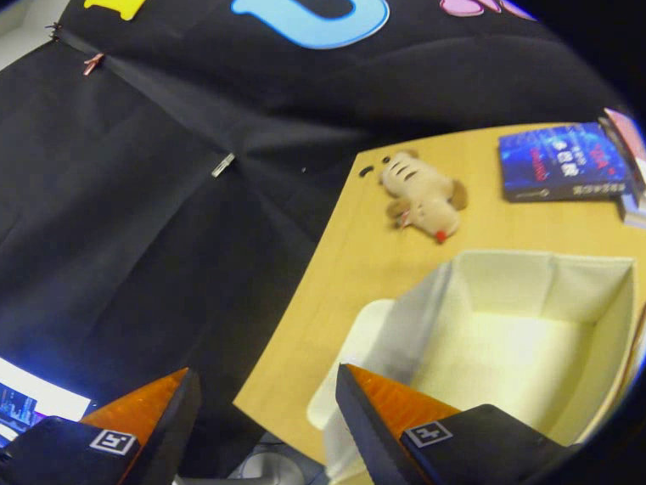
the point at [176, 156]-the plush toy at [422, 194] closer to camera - the plush toy at [422, 194]
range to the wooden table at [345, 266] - 58.0 cm
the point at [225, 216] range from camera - 86.5 cm
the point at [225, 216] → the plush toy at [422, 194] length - 62.9 cm
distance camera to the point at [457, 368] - 28.8 cm
